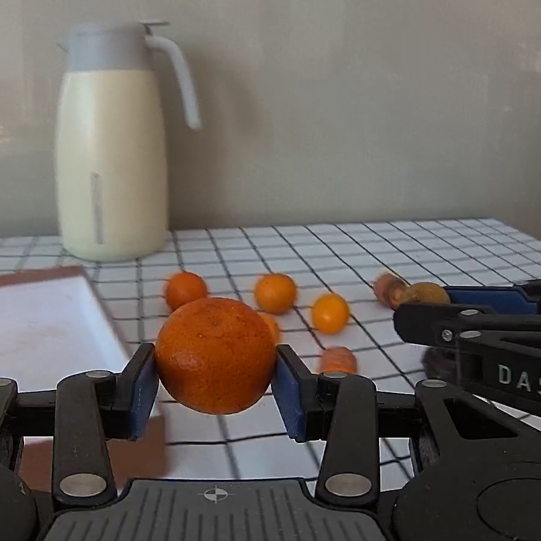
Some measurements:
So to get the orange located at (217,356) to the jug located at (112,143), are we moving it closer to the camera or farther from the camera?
Farther
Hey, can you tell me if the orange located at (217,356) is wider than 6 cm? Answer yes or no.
No
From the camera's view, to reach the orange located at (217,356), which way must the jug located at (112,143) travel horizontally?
Right
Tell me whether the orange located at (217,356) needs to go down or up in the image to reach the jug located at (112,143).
Up
